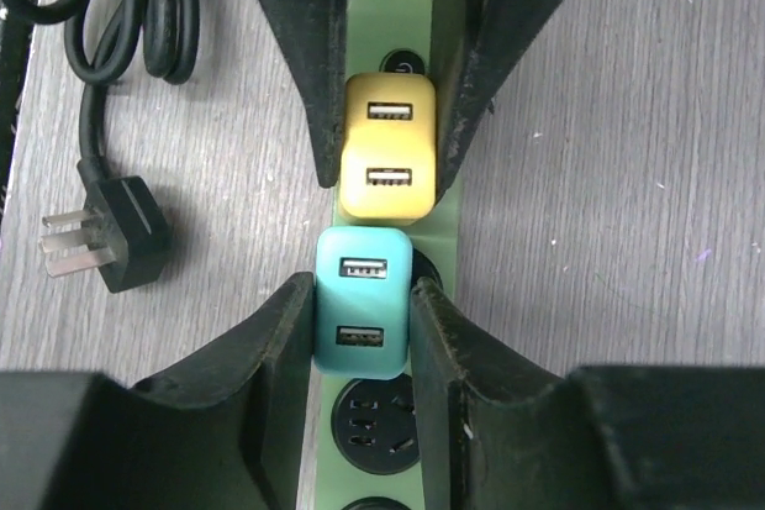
If the image is revealed gradually from the bottom up, which of the teal plug at (363, 271) or the green power strip appears last? Answer: the green power strip
If the photo were flipped upside down, which of the green power strip or the yellow USB plug at (389, 98) would end up nearer the top edge? Answer: the yellow USB plug
